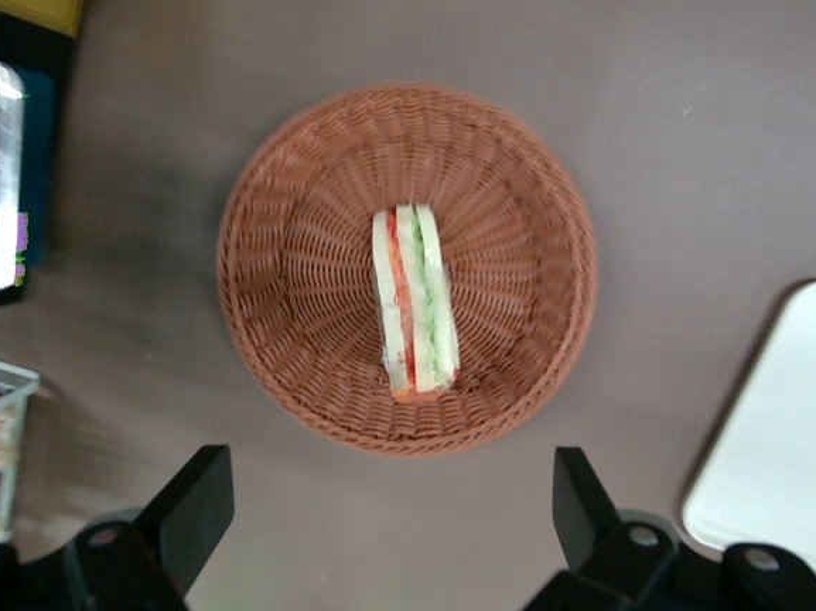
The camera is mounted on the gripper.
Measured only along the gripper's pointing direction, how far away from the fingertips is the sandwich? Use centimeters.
21.5 cm
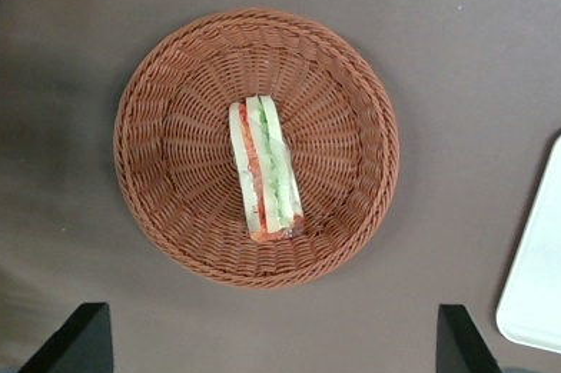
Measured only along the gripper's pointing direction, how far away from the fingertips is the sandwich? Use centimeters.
34.9 cm
